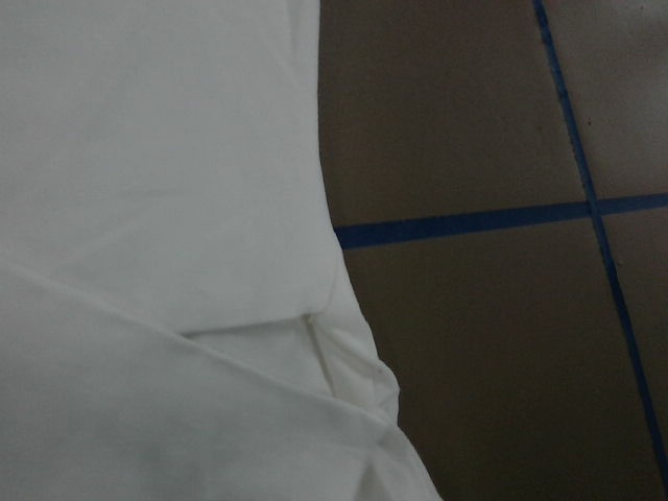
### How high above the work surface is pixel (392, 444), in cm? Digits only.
1.5

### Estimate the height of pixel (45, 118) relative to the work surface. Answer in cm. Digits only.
0.0

